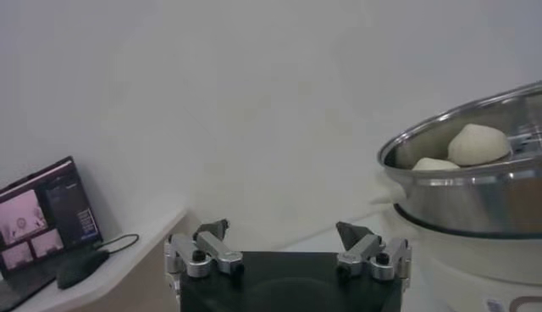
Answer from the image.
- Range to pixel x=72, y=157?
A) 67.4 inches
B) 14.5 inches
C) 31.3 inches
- C)
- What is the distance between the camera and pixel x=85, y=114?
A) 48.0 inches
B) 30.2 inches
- B)
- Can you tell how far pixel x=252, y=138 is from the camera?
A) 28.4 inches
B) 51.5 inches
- A)
